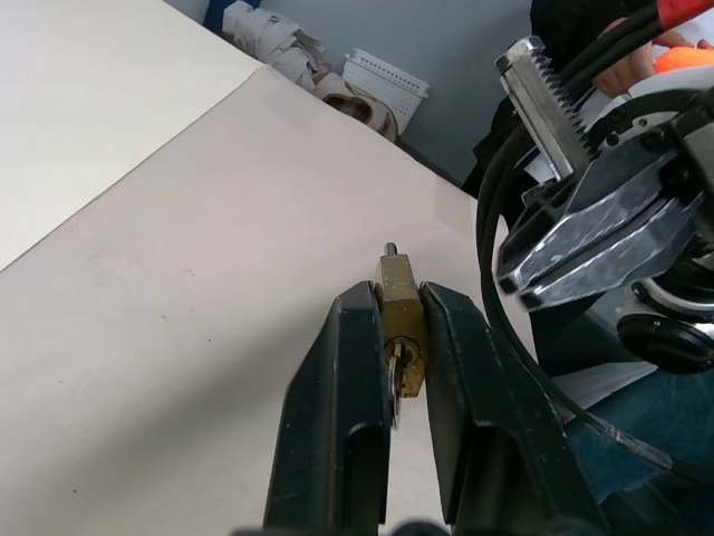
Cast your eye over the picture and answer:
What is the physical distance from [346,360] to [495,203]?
0.124m

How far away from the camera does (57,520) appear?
0.158 metres

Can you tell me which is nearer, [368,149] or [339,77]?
[368,149]

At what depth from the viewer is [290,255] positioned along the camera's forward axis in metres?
0.327

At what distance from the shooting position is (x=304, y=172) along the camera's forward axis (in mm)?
415

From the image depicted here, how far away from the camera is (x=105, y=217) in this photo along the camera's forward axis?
26.0 cm

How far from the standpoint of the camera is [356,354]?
0.071 meters

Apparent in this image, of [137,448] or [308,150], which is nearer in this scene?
[137,448]

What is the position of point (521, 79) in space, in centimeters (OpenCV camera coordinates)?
(4.8, -5.5, 12.6)

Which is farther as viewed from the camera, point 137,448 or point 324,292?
point 324,292

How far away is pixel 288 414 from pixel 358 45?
1.030m

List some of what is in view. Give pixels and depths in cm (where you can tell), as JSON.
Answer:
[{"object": "brass padlock", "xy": [399, 325], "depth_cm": 9.0}, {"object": "key", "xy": [393, 374]}]

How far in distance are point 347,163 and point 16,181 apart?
297 millimetres

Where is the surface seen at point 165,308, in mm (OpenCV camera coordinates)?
(-106, 22, 242)

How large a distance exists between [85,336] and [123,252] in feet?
0.197

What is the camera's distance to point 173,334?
234 millimetres

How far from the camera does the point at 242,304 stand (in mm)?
272

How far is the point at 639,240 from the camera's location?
103mm
